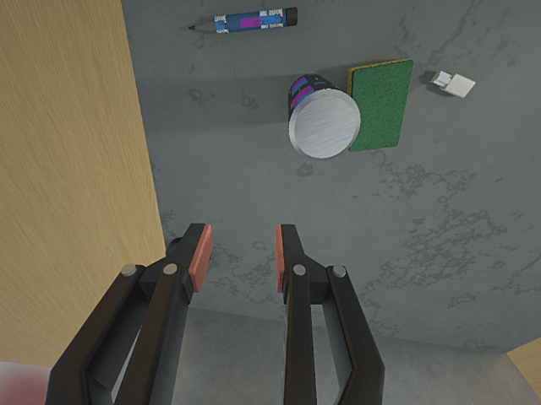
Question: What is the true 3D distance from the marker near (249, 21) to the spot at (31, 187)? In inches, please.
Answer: about 64.4 inches

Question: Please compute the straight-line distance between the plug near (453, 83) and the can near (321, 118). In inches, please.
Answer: about 8.0 inches

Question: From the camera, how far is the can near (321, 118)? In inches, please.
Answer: about 6.0 inches

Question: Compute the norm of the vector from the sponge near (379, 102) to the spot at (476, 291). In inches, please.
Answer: about 20.3 inches

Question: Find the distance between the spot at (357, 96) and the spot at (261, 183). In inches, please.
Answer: about 7.0 inches

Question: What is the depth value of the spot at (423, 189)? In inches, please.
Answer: about 13.0 inches

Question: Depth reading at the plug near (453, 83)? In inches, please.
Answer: about 9.3 inches

